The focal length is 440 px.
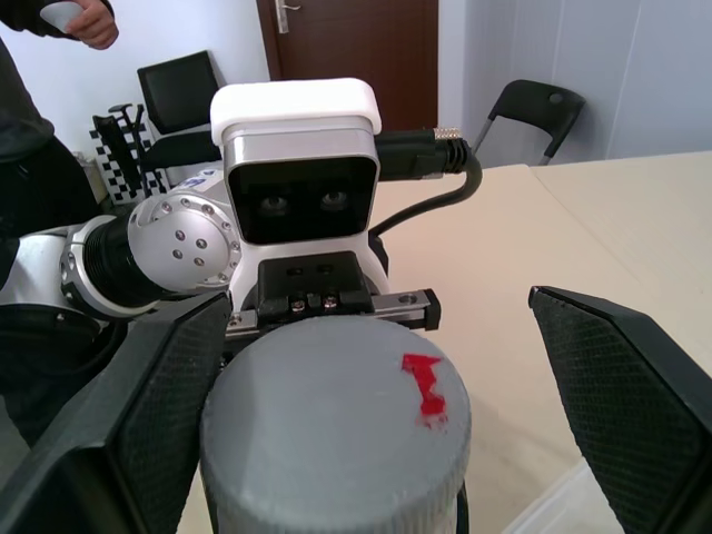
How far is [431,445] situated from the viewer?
0.070 meters

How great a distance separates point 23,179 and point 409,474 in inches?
41.51

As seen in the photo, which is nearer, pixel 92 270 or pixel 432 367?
pixel 432 367

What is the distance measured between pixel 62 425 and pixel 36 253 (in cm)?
26.3

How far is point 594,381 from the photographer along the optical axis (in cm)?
7.8

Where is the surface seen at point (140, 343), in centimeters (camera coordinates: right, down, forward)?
(-3.3, 1.3, 6.9)

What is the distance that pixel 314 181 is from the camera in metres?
0.124

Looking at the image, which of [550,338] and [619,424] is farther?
[550,338]

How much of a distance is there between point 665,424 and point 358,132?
0.307ft

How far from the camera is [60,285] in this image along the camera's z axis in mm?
260

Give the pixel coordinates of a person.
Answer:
(16,117)

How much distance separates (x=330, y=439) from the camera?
71mm

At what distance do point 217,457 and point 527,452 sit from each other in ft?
0.843

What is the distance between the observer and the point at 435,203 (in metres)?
0.207

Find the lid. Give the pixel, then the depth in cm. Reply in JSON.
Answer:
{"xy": [335, 413], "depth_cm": 7.5}

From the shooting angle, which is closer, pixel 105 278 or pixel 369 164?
pixel 369 164

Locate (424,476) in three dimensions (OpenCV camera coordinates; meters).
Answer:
(0.012, 0.033, 0.066)

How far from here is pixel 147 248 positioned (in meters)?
0.232

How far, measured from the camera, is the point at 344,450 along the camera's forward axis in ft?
0.228
